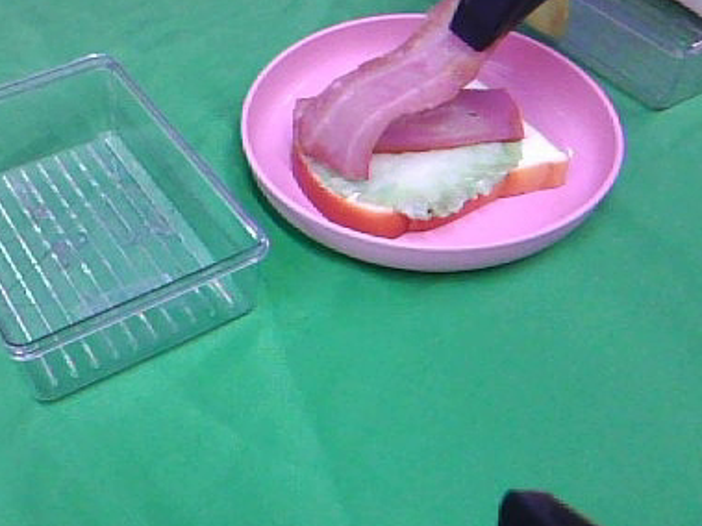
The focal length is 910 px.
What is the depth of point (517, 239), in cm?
45.8
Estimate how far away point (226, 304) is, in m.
0.46
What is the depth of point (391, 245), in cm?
46.1
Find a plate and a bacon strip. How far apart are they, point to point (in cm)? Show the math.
Plate: pixel (564, 102), depth ≈ 54.4 cm
Bacon strip: pixel (341, 125), depth ≈ 50.1 cm
Offset across the image ≈ 13.8 cm
Depth offset = 54.4 - 50.1 = 4.3 cm
Total distance = √(offset across the image² + depth offset²) = √(13.8² + 4.3²) = 14.5 cm
